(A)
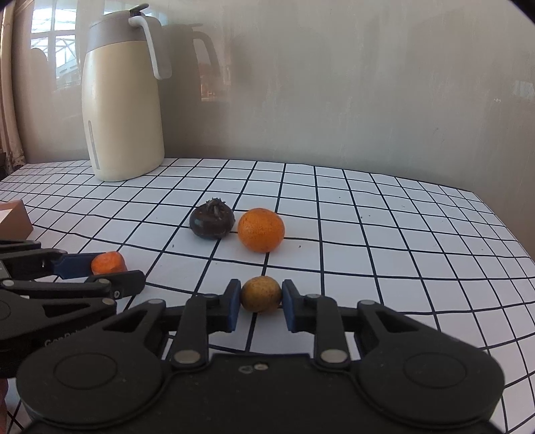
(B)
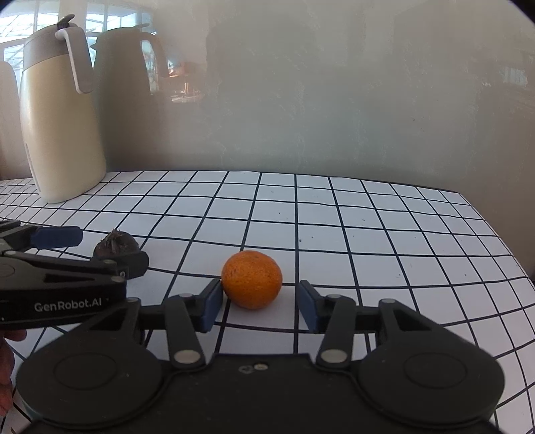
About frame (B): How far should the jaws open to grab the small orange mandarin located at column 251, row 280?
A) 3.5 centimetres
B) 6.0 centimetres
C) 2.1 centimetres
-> A) 3.5 centimetres
